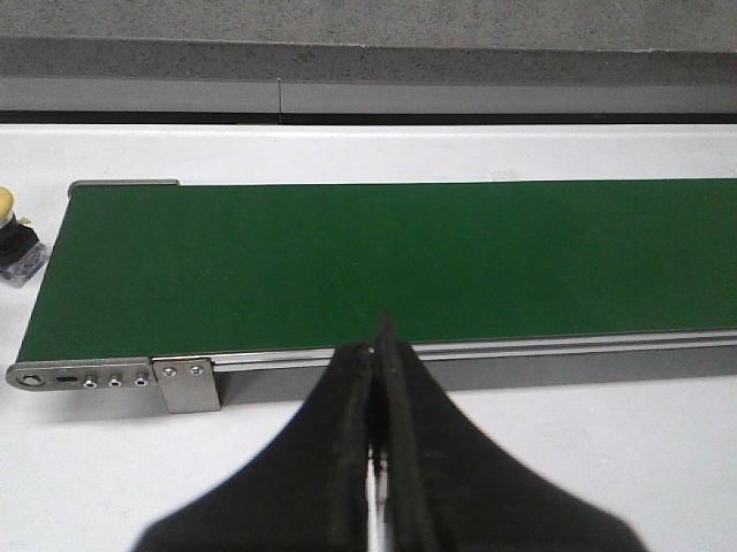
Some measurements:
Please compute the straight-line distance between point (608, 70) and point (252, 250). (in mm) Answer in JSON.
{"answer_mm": 426}

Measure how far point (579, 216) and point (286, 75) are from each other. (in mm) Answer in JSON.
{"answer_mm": 305}

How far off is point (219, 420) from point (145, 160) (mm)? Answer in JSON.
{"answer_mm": 279}

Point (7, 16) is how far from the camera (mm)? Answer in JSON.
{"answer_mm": 507}

